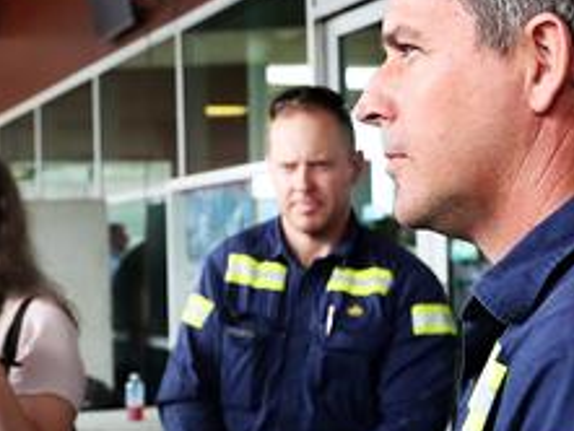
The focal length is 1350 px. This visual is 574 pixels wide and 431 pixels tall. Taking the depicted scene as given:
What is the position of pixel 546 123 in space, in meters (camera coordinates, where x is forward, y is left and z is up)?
(1.28, -0.23, 0.08)

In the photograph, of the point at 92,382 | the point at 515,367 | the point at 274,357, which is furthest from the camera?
the point at 92,382

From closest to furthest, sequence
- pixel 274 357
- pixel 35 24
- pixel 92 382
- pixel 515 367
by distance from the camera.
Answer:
1. pixel 515 367
2. pixel 274 357
3. pixel 92 382
4. pixel 35 24

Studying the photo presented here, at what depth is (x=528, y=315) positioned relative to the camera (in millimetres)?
1195

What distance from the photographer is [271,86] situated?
5.30 meters

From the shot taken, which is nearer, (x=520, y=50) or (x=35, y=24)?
(x=520, y=50)

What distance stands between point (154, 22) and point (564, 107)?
18.0 feet

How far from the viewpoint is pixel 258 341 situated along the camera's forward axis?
277 centimetres

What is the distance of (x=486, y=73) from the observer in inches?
50.9

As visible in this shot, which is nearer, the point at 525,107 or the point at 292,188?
the point at 525,107

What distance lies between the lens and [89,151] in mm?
7740

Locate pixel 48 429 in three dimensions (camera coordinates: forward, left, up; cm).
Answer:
(217, 39, -35)

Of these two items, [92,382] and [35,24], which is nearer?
[92,382]

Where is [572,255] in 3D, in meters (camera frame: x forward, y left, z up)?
(1.19, -0.24, -0.03)

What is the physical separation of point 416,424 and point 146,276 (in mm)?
4316

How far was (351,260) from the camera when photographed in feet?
9.23

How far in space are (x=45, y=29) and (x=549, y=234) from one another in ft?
25.6

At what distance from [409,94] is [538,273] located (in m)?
0.24

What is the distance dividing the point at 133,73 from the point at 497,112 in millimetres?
5856

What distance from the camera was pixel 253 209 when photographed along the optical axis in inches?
216

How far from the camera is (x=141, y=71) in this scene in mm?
6886

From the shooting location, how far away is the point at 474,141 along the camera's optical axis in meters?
1.30

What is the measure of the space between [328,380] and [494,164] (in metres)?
1.46
